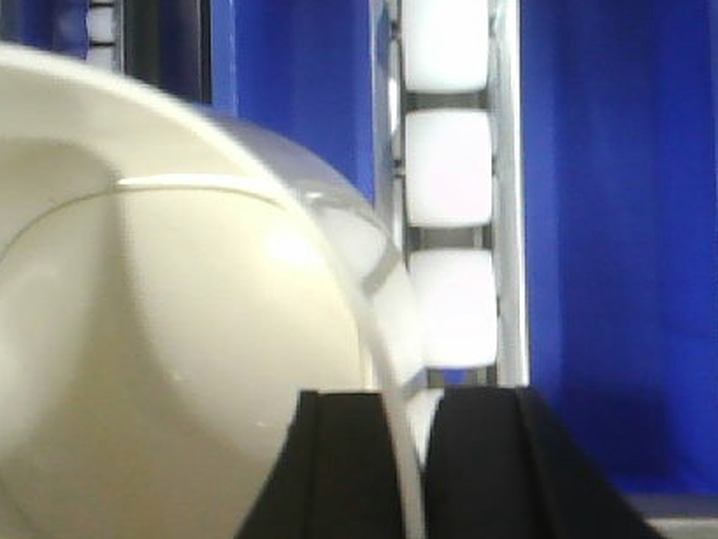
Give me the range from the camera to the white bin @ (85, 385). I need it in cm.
17.8 cm
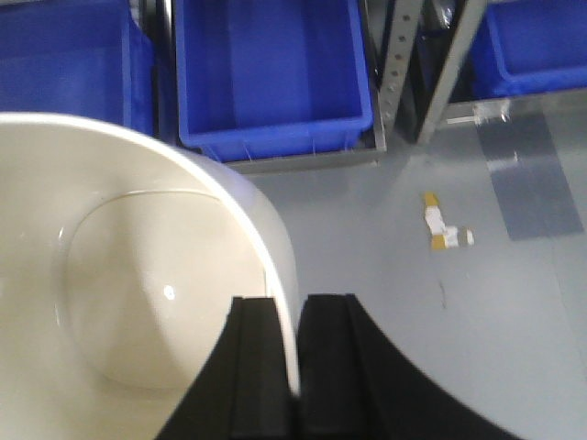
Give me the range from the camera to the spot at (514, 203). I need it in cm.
104.9 cm
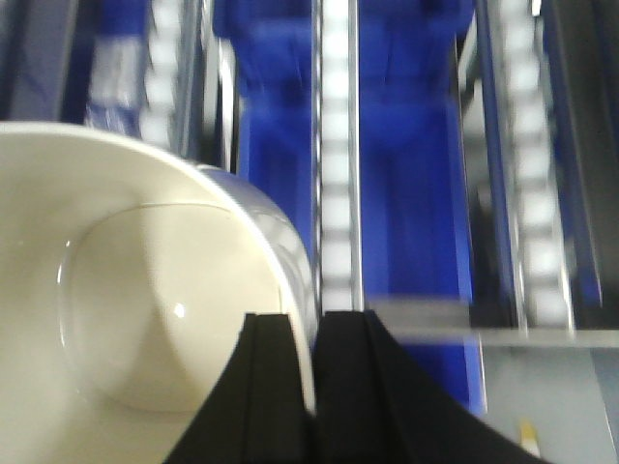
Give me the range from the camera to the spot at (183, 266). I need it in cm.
17.3 cm
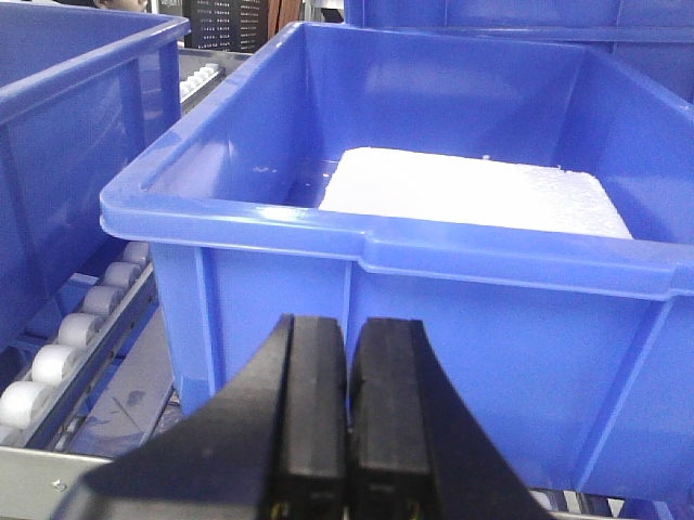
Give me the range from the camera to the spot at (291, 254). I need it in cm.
21.6 cm
